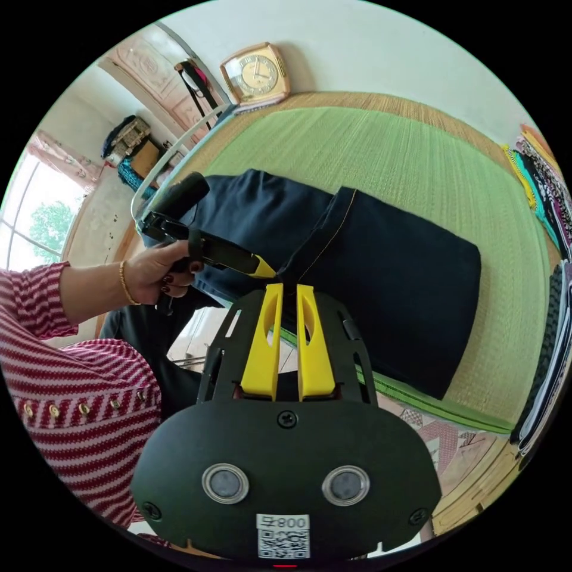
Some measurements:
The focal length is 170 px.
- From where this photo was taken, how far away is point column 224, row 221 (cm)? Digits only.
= 40.1
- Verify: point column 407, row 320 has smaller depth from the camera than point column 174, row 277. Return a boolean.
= False
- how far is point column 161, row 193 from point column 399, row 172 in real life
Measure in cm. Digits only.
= 111.5
